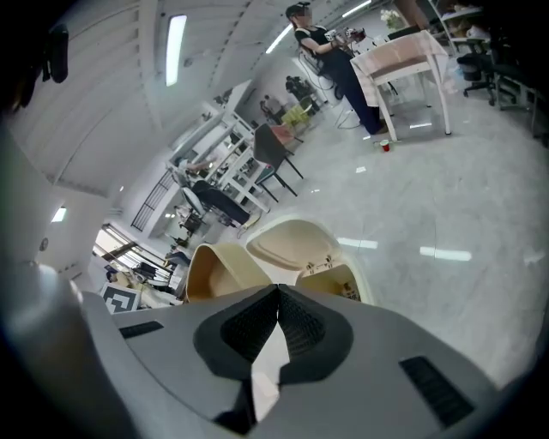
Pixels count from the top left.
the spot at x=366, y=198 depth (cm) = 78.3
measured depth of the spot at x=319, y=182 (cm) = 128.8
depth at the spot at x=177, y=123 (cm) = 213.4
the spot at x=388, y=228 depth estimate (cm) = 58.6
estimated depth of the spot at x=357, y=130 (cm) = 131.0
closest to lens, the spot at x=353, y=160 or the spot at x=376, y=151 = spot at x=376, y=151
